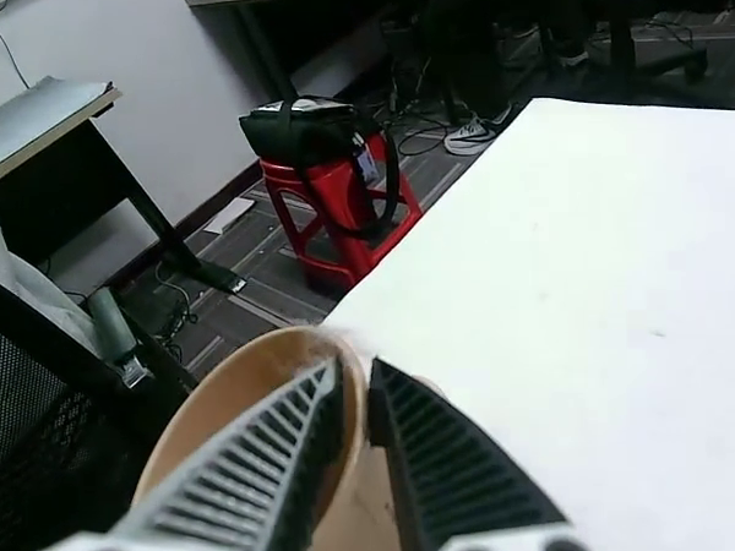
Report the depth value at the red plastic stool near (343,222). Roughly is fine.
145 centimeters

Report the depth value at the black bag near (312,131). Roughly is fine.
132 centimeters

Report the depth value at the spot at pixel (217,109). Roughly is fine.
213 centimeters

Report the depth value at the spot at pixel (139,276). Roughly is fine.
210 centimeters

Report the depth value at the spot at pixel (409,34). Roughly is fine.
221 centimeters

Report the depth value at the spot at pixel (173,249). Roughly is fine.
194 centimeters

